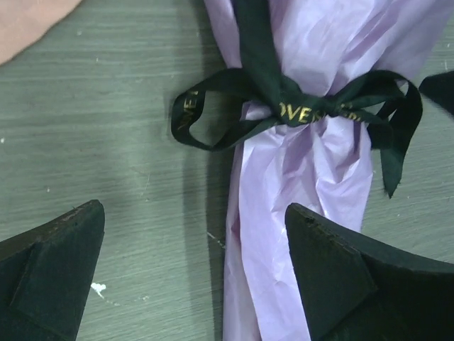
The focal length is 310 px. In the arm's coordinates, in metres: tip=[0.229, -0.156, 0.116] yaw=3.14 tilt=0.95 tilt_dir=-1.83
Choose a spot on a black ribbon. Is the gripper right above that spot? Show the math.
Black ribbon: at (257, 83)
Spot straight below the gripper: (153, 198)
Offset right in the image ~ 0.055 m
Offset up in the image ~ 0.076 m
Image right, in the arm's axes = (cos(yaw), sin(yaw)) = (cos(3.14), sin(3.14)) = (-1.000, 0.002)
Image up, in the arm's axes = (-sin(yaw), cos(yaw)) = (-0.002, -1.000)
Move = offset right * image right + offset up * image up = 0.055 * (-1.000, 0.002) + 0.076 * (-0.002, -1.000) = (-0.055, -0.076) m
New position = tip + move = (0.229, -0.156) + (-0.055, -0.076) = (0.174, -0.232) m
Length of the move = sqrt((-0.055)**2 + (-0.076)**2) = 0.094 m
Lined up (within 0.02 m)? 0.094 >= 0.02, so no
